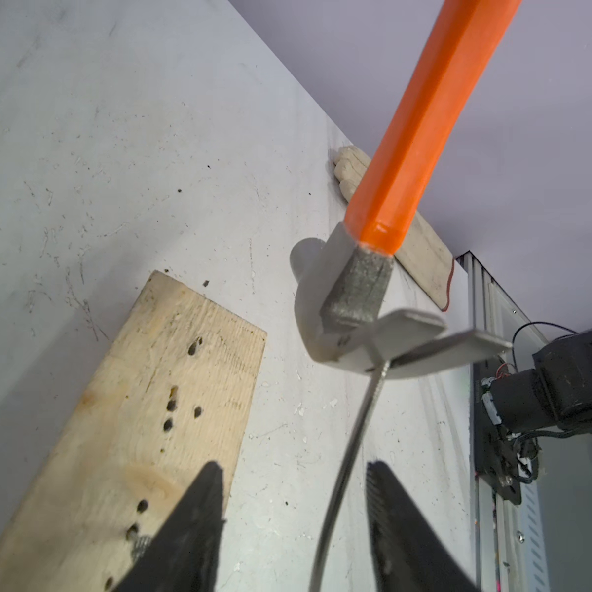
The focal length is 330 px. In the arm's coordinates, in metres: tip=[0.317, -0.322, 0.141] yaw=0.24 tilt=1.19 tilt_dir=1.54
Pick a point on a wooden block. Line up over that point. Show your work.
Wooden block: at (161, 414)
Spot straight below the gripper: (168, 515)
Offset right in the picture ≈ -0.024 m
Offset up in the picture ≈ 0.036 m
Picture right, in the arm's axes = (cos(yaw), sin(yaw)) = (cos(0.24), sin(0.24)) = (0.971, 0.238)
Picture up, in the arm's axes = (-sin(yaw), cos(yaw)) = (-0.238, 0.971)
Move = offset right × picture right + offset up × picture up = -0.024 × (0.971, 0.238) + 0.036 × (-0.238, 0.971) = (-0.032, 0.029) m
Target = tip + move = (0.317, -0.322) + (-0.032, 0.029) = (0.285, -0.293) m
Length of the move = √((-0.032)² + 0.029²) = 0.043 m
Lined up before moving (within 0.02 m)? 0.043 ≥ 0.02, so no
